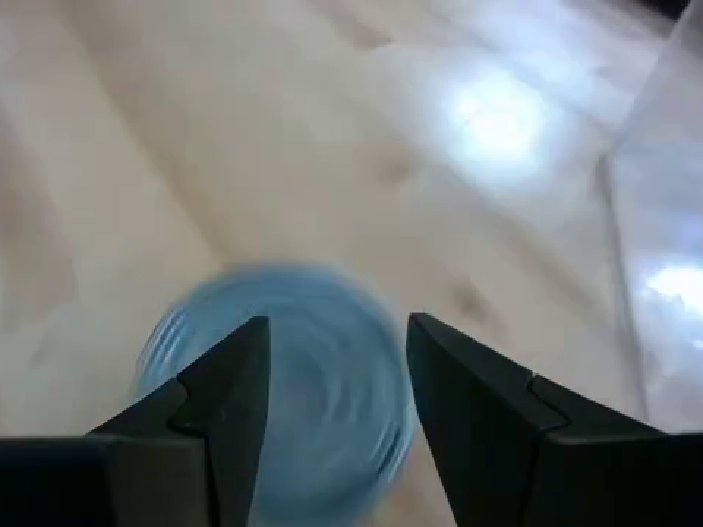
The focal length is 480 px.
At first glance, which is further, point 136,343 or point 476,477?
point 136,343

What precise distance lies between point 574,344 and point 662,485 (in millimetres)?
163

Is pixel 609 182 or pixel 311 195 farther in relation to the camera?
pixel 609 182

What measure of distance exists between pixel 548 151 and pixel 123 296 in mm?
218

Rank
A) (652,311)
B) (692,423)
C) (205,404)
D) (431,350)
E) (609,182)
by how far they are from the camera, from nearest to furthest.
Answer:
1. (205,404)
2. (431,350)
3. (692,423)
4. (652,311)
5. (609,182)

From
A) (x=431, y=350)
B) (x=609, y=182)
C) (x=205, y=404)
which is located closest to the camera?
(x=205, y=404)

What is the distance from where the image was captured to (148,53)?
271 millimetres

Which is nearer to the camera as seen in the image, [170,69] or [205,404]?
[205,404]

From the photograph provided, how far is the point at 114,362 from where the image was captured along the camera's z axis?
167mm

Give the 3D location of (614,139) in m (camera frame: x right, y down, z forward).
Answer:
(0.140, -0.066, 0.268)

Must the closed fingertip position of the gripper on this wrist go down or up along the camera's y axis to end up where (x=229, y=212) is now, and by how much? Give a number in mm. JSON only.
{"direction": "up", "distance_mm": 41}

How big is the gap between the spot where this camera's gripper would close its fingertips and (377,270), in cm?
9.5

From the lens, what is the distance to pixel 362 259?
0.205 m

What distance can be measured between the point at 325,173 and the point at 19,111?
166 millimetres

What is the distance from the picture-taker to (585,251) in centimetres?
22.2

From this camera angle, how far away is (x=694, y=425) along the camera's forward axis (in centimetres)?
18.2

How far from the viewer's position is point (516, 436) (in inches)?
2.59

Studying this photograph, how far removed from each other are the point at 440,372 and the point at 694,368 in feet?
0.519

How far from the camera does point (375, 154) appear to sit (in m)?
0.242

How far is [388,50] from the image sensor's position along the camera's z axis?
11.64 inches

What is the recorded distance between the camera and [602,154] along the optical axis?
260mm

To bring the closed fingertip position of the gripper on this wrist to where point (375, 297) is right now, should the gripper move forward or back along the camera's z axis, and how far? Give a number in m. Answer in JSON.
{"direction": "forward", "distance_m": 0.086}

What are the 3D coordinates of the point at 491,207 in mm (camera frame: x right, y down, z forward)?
(65, -27, 231)

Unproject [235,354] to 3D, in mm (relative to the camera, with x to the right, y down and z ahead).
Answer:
(-20, 16, 81)

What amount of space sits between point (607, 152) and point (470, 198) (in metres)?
0.086

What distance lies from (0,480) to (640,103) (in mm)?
339

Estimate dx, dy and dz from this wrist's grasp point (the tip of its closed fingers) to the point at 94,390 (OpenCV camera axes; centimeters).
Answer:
(-9.0, 2.7, 5.1)
